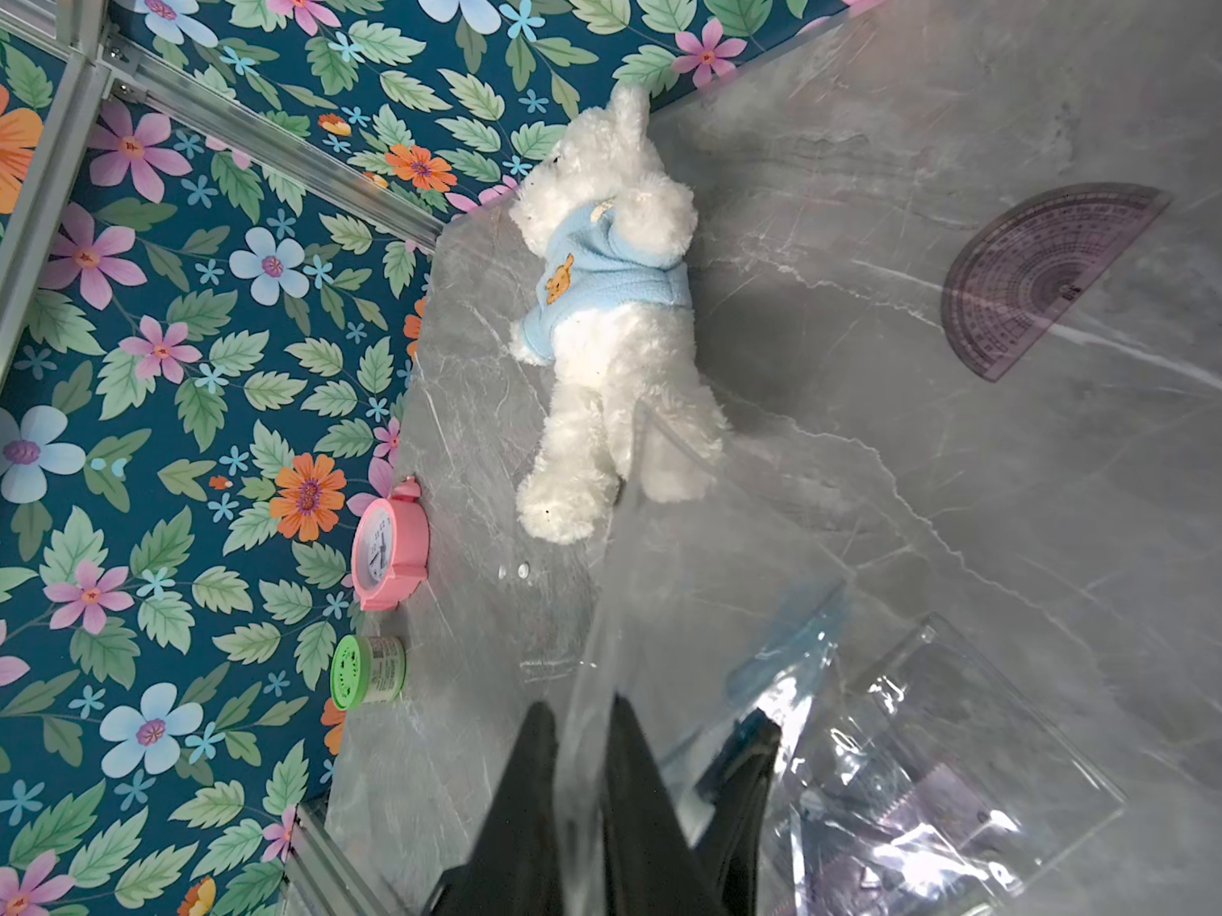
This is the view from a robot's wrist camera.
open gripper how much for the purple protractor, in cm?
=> 5.5 cm
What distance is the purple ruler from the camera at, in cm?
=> 25.0 cm
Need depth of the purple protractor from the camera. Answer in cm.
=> 26.6 cm
